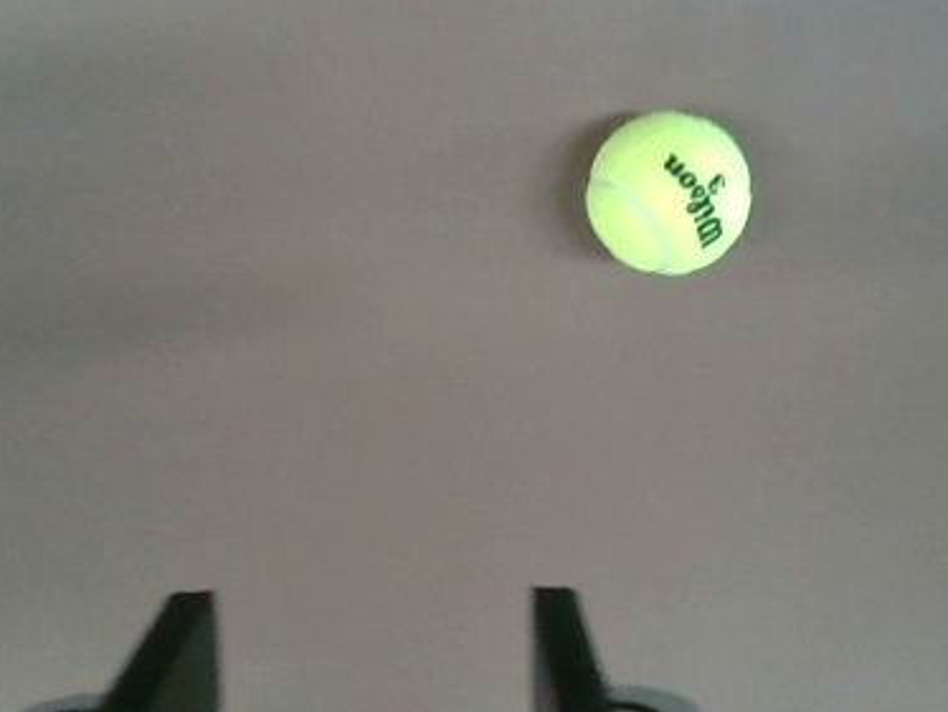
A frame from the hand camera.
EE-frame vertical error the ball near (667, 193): up: 7.2 cm
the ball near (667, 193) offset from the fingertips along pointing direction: 23.2 cm
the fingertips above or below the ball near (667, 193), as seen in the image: below
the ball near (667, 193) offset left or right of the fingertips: right: 10.1 cm
